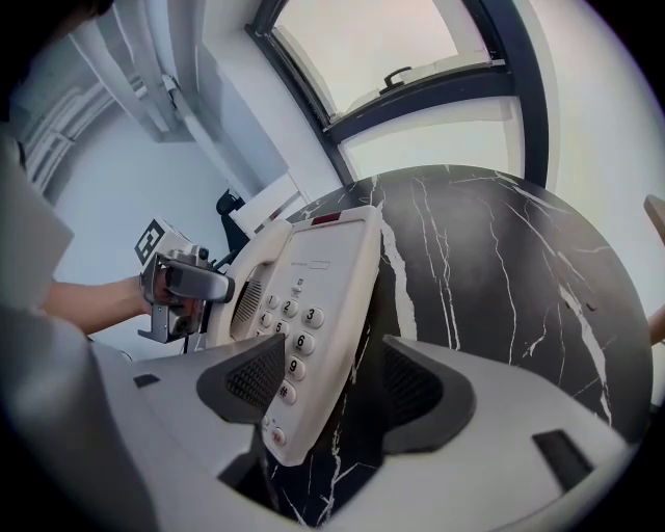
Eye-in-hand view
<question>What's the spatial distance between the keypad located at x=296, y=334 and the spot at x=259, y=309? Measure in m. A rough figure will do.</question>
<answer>approximately 0.06 m</answer>
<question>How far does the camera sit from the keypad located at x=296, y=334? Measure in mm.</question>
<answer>approximately 109 mm</answer>
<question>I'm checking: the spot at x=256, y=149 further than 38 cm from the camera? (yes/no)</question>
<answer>yes</answer>
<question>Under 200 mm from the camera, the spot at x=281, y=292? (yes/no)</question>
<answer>yes</answer>
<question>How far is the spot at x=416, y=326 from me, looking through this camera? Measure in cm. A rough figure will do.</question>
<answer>approximately 11 cm</answer>
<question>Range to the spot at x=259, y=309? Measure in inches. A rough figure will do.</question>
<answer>approximately 6 in</answer>
